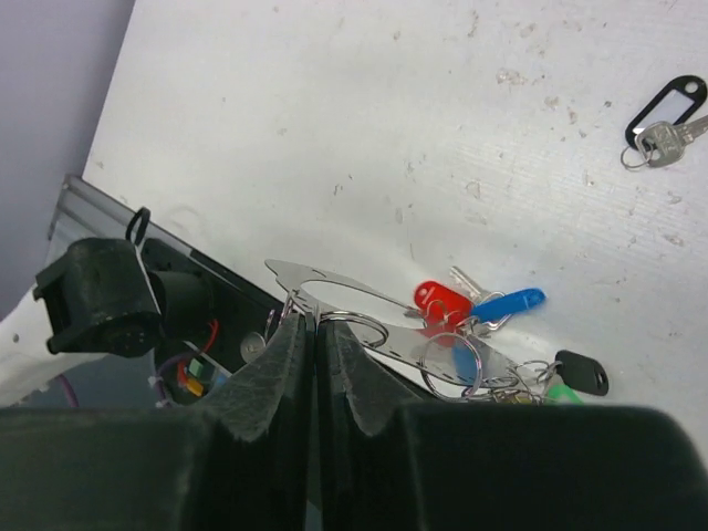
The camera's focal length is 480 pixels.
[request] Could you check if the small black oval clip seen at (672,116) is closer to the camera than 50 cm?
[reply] yes
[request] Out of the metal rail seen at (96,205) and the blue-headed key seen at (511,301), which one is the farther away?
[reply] the metal rail
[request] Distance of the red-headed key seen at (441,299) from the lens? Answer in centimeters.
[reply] 34.1 cm
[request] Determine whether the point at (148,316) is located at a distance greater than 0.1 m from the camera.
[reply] yes
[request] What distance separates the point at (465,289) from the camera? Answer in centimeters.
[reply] 34.5 cm
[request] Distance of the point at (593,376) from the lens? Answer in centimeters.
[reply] 30.1 cm
